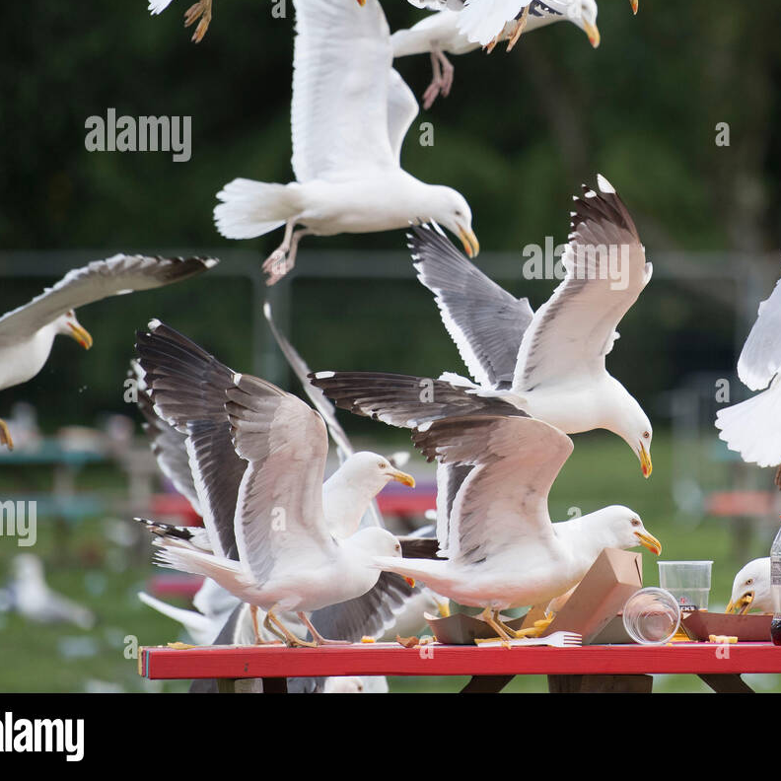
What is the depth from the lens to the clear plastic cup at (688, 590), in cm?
465.2
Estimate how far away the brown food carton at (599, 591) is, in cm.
442.6
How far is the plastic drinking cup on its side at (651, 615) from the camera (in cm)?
435.9
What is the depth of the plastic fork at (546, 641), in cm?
439.8
